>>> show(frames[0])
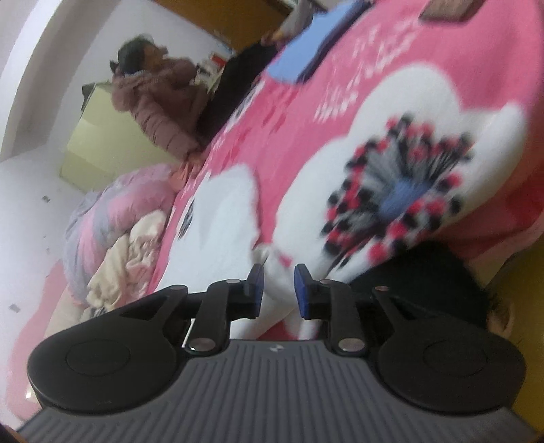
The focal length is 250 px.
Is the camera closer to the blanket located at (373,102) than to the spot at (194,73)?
yes
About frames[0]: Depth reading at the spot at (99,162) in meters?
2.051 meters
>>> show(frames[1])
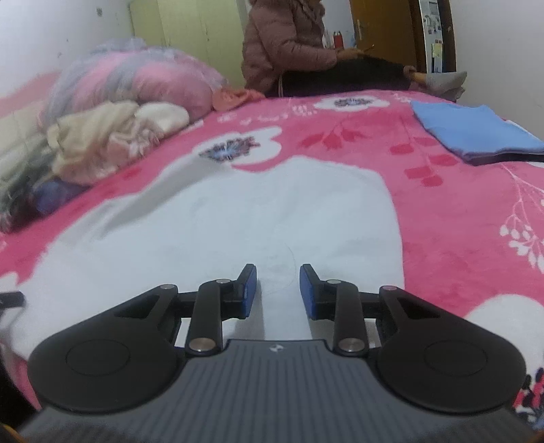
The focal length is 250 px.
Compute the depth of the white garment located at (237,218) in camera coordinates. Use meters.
0.213 meters
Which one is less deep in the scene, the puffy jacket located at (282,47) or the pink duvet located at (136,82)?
the pink duvet
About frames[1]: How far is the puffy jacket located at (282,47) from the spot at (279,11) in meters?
0.171 meters
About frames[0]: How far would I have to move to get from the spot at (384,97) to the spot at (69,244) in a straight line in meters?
1.486 meters
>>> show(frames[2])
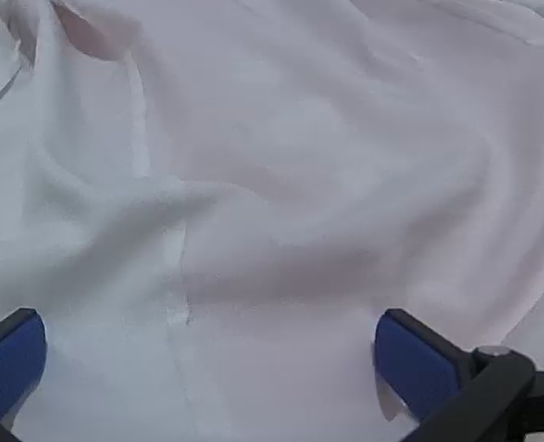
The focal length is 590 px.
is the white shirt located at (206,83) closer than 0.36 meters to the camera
yes
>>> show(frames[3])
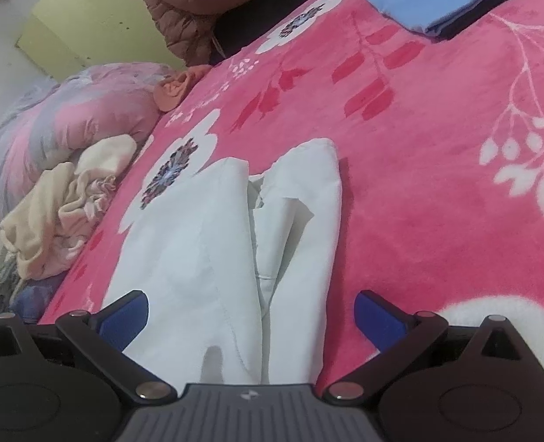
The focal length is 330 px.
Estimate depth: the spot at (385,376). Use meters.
0.063 meters
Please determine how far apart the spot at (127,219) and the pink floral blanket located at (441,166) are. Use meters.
0.511 meters
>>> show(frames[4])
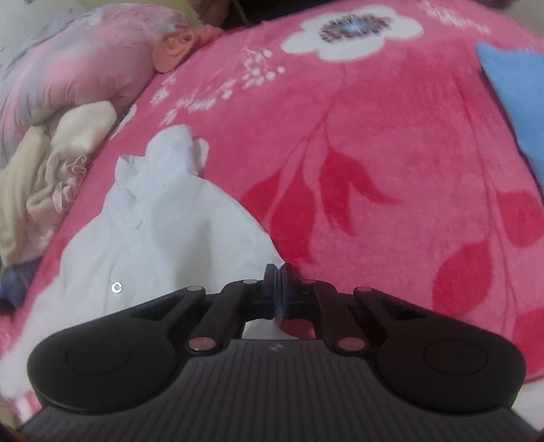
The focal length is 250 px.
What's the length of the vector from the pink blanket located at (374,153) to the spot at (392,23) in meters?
0.303 meters
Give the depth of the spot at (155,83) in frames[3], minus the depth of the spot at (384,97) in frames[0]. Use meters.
0.913 meters
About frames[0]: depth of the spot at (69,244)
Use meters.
1.016 meters
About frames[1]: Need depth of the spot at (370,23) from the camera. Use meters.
1.670 meters
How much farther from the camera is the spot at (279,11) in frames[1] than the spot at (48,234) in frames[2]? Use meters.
0.586 meters
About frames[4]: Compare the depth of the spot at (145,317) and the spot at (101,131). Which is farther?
the spot at (101,131)
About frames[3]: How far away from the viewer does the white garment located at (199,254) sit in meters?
0.212 meters
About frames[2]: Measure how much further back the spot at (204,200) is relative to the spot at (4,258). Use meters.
0.031 meters
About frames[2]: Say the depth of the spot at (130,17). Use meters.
0.261 meters
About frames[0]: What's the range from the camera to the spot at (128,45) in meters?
0.921 meters
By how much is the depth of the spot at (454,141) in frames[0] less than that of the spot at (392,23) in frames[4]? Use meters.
0.157 meters
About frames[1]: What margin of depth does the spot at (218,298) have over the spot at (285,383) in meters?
0.038 meters
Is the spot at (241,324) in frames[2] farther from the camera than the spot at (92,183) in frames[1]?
no
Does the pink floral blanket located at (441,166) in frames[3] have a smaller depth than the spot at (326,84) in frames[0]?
yes
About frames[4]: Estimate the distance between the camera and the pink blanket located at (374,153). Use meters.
0.188 meters
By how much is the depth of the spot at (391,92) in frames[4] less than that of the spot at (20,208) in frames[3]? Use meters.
0.411 meters
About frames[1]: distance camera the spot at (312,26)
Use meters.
0.847 meters
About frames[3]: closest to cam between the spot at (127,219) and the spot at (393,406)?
the spot at (393,406)
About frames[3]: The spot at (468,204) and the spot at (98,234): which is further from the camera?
the spot at (98,234)
